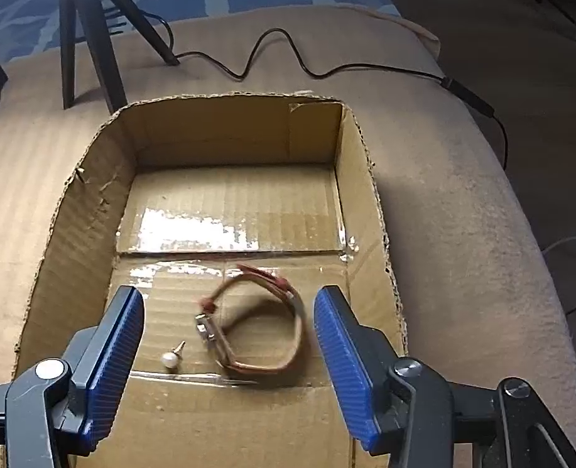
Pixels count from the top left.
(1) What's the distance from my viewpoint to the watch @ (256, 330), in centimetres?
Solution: Around 22.1 centimetres
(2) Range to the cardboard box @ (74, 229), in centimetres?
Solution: Around 20.6 centimetres
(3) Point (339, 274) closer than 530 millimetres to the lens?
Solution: Yes
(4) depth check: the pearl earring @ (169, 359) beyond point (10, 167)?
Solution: No
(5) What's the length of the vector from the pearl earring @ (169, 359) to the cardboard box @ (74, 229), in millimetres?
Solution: Around 97 millimetres
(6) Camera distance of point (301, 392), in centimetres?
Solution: Around 20.1 centimetres
